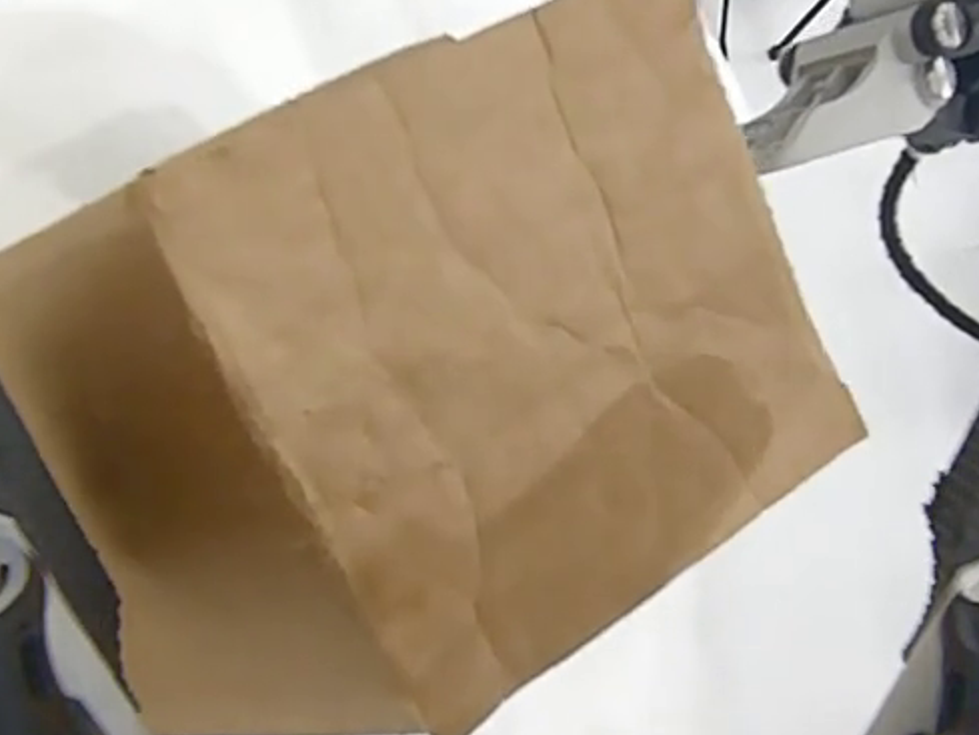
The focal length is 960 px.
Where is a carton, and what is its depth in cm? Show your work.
Position in the image: (457, 363)
Edge pixels: (303, 95), (558, 664)
Apparent size = √((558 - 303)² + (664 - 95)²) = 624 px
Physical size ≈ 8.0 cm
Distance from the camera = focal length × physical size / apparent size = 960 × 8.0 / 624 = 12.3 cm
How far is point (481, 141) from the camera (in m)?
0.131
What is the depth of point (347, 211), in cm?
11.8
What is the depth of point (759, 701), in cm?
41.3
